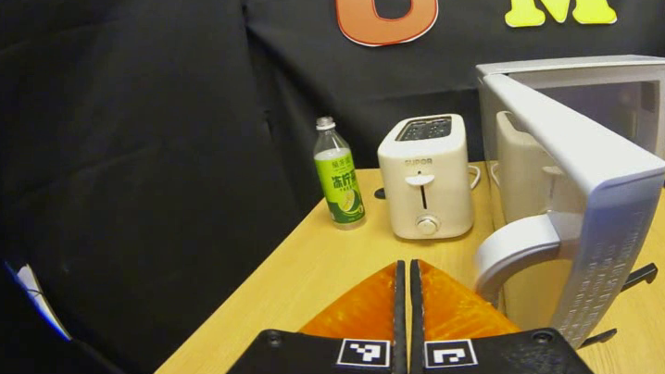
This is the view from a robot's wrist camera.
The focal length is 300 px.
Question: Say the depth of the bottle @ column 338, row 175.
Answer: 0.450 meters

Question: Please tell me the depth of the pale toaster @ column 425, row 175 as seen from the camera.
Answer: 0.355 meters

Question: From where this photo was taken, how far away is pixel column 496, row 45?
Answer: 0.556 meters

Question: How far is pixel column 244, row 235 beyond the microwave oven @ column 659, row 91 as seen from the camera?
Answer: 0.572 meters

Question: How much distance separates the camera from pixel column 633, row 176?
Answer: 0.048 meters

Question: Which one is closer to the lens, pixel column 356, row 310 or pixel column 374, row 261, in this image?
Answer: pixel column 356, row 310

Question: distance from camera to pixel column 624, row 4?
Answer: 0.339 meters

